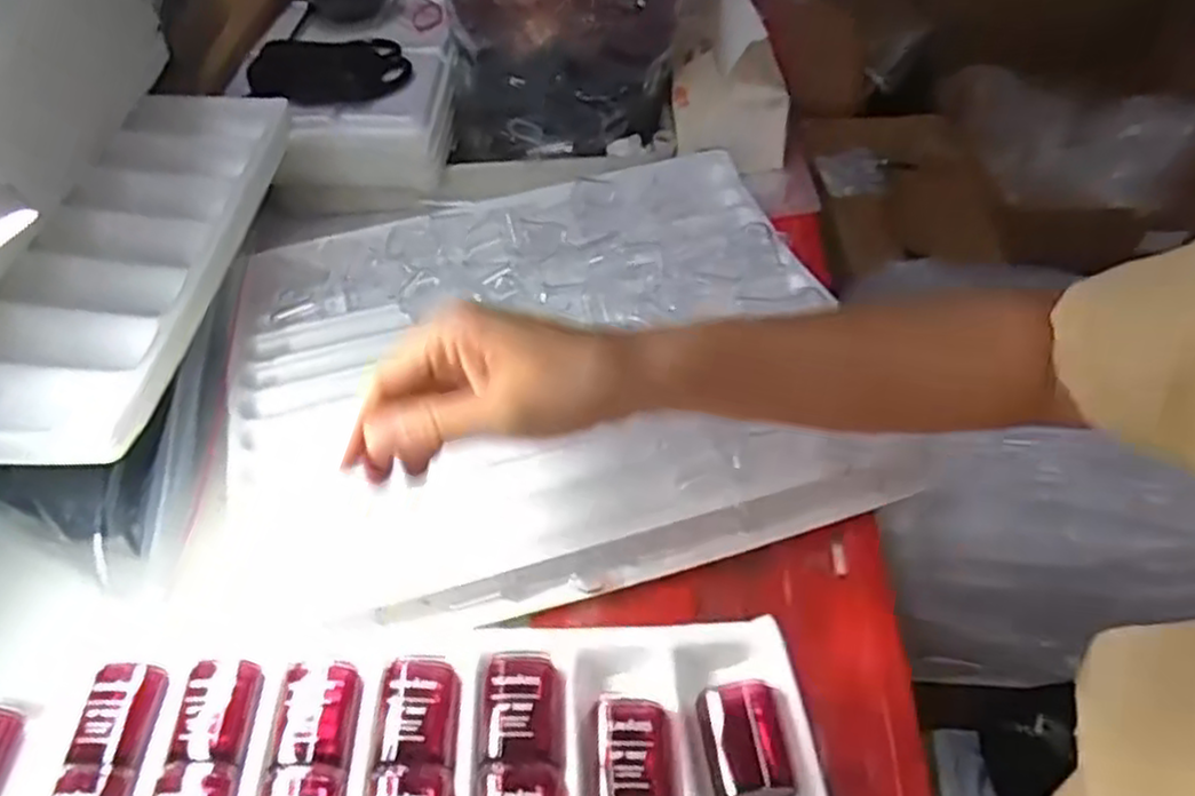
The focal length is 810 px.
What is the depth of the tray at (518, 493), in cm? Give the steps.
Opposite edges: (226, 441), (830, 299)
True size ≈ 40.4 cm
Apparent size = √((830 − 226)² + (441 − 299)²) = 620 px
Distance from the camera = focal length × true size / apparent size = 810 × 40.4 / 620 = 52.8 cm
